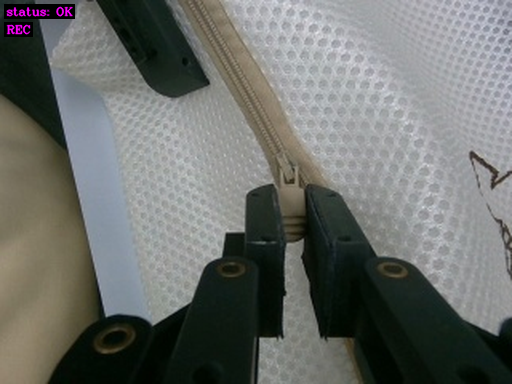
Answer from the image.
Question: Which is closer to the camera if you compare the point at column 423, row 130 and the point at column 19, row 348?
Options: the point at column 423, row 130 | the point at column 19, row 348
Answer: the point at column 423, row 130

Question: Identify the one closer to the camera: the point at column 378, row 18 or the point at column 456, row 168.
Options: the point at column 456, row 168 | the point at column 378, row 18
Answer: the point at column 456, row 168

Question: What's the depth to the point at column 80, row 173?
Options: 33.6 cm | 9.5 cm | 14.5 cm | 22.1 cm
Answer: 14.5 cm

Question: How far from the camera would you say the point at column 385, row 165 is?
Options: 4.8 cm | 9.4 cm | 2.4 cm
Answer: 9.4 cm

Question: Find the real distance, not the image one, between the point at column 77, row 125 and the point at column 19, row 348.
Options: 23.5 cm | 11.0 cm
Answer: 11.0 cm

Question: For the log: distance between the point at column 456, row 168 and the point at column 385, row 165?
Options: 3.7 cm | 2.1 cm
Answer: 2.1 cm

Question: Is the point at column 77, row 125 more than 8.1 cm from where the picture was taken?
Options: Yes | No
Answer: Yes

